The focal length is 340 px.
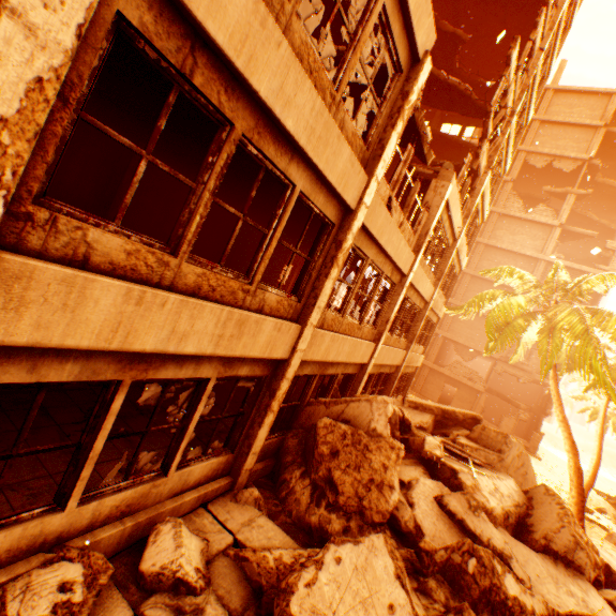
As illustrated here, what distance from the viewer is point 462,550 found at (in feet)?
17.4

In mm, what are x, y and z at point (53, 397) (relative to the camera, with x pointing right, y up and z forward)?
(-4686, -1642, 6430)

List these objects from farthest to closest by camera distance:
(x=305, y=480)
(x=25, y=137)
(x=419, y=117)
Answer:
(x=419, y=117)
(x=305, y=480)
(x=25, y=137)

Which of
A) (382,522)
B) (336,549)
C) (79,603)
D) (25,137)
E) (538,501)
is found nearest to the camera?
(25,137)

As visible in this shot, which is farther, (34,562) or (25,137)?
(34,562)

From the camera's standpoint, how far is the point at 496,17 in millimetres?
17074

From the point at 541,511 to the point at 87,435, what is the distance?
390 inches

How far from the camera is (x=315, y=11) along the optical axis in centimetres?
1027

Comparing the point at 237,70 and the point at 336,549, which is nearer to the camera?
the point at 237,70

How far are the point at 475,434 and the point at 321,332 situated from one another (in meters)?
6.83

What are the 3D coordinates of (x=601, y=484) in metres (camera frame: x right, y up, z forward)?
(24.76, -14.85, 29.26)

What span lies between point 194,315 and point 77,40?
264 centimetres

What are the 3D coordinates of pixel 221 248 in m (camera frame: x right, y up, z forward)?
(-3.63, 2.54, 14.33)

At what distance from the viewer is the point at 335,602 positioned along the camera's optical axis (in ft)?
13.7

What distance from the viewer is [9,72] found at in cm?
200

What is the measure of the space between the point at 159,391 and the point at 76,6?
777 centimetres

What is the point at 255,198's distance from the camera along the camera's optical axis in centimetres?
1048

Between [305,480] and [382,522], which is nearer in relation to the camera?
[382,522]

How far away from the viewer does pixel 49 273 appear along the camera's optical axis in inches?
105

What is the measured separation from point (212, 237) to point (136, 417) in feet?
27.7

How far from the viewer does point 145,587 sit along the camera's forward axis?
169 inches

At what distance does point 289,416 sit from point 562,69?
40.8 meters

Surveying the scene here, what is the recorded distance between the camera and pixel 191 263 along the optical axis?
3.91 m
